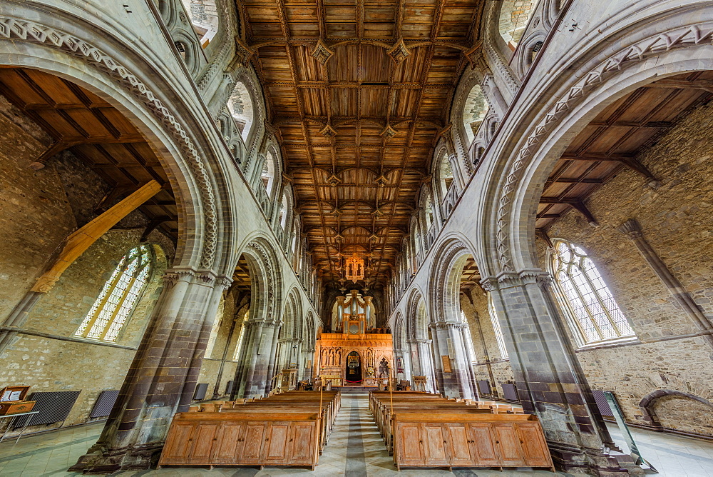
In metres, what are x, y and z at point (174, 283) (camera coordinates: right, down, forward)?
(-3.78, 0.94, 5.38)

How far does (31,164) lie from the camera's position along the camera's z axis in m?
5.88

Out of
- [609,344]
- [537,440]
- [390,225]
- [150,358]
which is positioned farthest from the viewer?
[390,225]

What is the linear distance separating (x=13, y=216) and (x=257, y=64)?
742cm

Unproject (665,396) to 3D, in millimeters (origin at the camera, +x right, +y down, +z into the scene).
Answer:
(7565, 3865, 6340)

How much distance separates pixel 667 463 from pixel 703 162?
5.92m

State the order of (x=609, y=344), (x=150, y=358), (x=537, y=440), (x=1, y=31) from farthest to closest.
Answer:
1. (x=609, y=344)
2. (x=150, y=358)
3. (x=537, y=440)
4. (x=1, y=31)

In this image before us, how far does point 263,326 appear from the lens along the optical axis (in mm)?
9672

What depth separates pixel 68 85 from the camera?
4.98 m

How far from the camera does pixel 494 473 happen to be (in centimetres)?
350

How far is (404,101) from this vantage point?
1012 cm

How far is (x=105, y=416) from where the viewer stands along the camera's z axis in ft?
27.6

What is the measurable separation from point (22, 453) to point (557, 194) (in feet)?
44.7

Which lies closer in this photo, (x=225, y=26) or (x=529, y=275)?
(x=529, y=275)

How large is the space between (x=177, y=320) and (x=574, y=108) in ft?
27.2

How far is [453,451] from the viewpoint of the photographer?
144 inches

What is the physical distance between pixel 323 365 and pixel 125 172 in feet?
56.2

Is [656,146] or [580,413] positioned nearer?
[580,413]

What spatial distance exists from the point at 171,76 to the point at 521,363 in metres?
8.52

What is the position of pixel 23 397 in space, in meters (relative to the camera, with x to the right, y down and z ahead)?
(-7.68, 3.66, 5.98)

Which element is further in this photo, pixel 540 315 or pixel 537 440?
pixel 540 315

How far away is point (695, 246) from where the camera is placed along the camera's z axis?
5.75 metres

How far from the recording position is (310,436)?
374 cm
